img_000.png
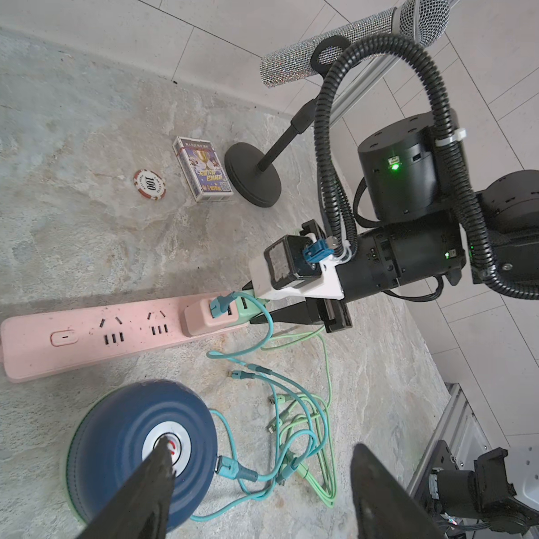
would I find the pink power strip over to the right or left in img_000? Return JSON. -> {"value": "left"}
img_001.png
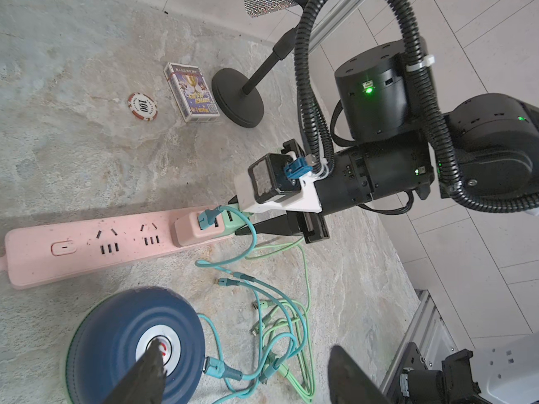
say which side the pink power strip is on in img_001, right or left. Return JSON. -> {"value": "left"}
